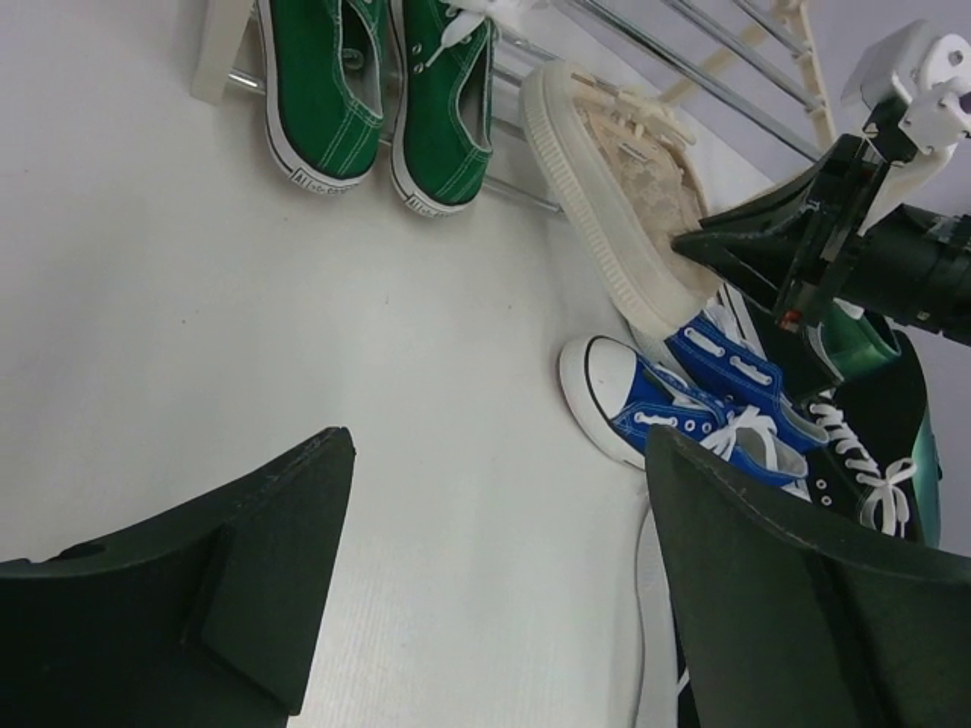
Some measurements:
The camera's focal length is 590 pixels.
<question>With respect to the green sneaker at pixel (322, 44), does the blue sneaker at pixel (618, 393) appear down or up in the frame?</question>
<answer>down</answer>
<question>Which way must the green sneaker at pixel (322, 44) move, left or right in the image, to line up with the gripper?</question>
<answer>right</answer>
<question>Should the blue sneaker at pixel (618, 393) go down or up in the frame in order to reach the beige sneaker at pixel (609, 150)?</question>
<answer>up</answer>
<question>Compared to the beige sneaker at pixel (609, 150), does the green sneaker at pixel (322, 44) lie to the left or the right in this wrist-camera image?</question>
<answer>left</answer>
<question>Given that the green sneaker at pixel (322, 44) won't move, must the blue sneaker at pixel (618, 393) go left or right to reach it?</question>
<answer>left</answer>
